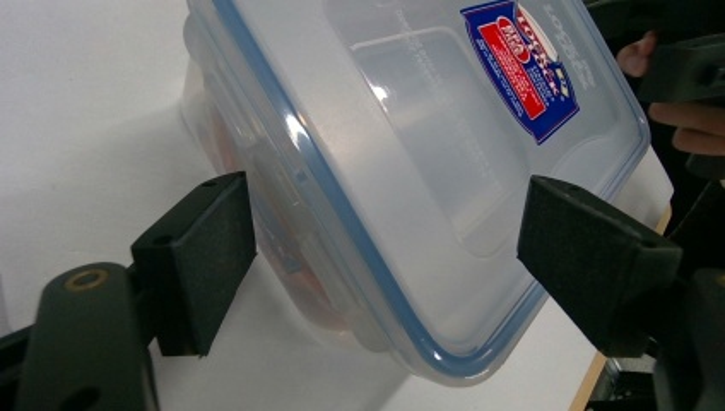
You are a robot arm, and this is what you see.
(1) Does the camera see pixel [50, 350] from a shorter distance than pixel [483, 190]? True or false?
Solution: true
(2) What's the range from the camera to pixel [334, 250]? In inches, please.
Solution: 3.4 in
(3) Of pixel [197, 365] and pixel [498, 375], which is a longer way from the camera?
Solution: pixel [498, 375]
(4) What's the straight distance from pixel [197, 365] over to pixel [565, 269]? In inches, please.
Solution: 4.2 in
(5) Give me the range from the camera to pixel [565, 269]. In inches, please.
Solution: 3.3 in
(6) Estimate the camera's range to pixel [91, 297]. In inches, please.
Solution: 2.2 in
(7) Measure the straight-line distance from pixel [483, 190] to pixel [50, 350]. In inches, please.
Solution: 3.8 in
